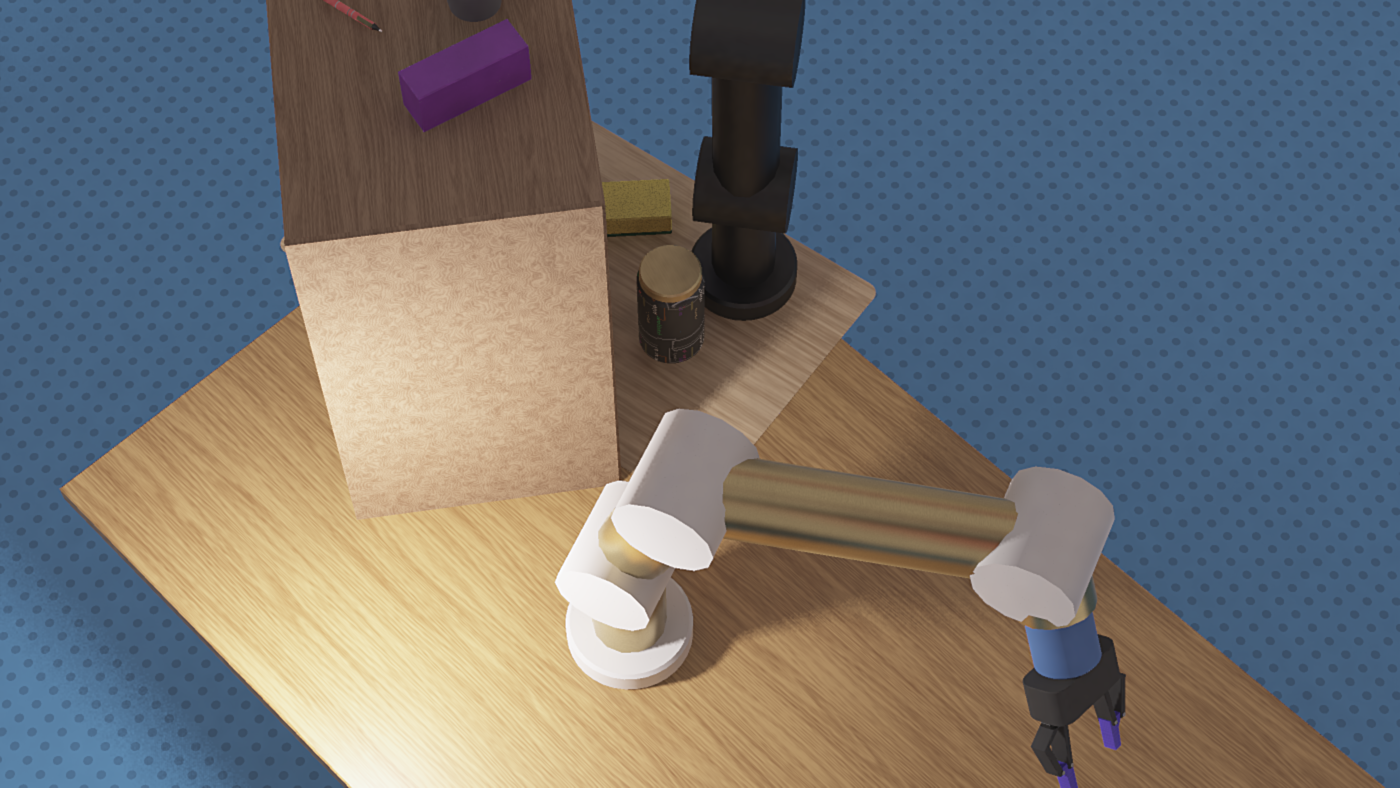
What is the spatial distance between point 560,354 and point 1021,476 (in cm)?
51.2

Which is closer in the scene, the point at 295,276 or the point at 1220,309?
the point at 295,276

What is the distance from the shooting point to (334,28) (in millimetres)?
2418

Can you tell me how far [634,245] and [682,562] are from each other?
71.9 cm

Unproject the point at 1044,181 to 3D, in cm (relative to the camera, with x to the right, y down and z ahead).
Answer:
(55.5, -34.2, 382.7)

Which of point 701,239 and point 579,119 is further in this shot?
point 701,239

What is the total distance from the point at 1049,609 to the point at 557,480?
679 millimetres

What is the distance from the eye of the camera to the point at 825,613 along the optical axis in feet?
8.839

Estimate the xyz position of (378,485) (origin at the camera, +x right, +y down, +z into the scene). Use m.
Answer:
(-0.365, 0.104, 2.696)

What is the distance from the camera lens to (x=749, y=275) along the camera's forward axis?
9.379ft

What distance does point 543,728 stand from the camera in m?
2.622

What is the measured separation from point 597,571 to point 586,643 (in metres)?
0.210

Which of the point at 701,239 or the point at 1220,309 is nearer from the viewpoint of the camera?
the point at 701,239

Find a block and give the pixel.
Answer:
[465,75]

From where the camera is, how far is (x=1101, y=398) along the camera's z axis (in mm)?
3617

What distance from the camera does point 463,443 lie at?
2.645m

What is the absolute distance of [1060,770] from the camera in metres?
2.398

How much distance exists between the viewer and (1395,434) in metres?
3.583
